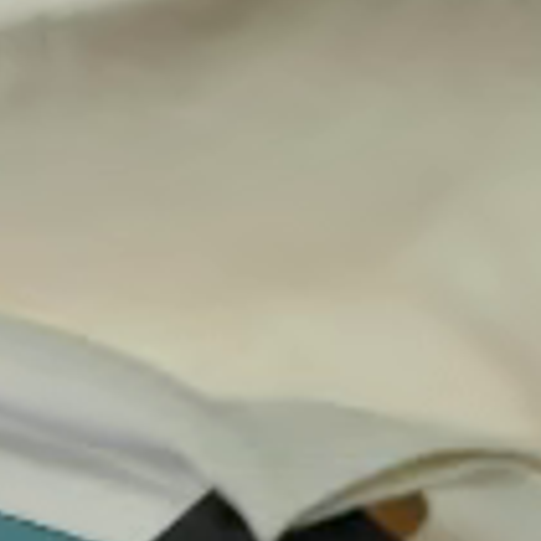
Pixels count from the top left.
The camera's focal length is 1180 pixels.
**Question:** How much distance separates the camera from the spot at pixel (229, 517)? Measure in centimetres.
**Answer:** About 16.8 centimetres.

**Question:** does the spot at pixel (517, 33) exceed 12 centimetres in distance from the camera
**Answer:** Yes.

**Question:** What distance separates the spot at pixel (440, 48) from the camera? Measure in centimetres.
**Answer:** Close to 22.2 centimetres.

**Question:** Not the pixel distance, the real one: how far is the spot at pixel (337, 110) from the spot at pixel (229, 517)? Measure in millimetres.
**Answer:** Roughly 101 millimetres.

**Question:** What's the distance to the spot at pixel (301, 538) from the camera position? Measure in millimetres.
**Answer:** Estimated at 164 millimetres.

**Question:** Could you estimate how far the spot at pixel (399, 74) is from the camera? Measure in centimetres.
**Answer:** The depth is 22.9 centimetres.

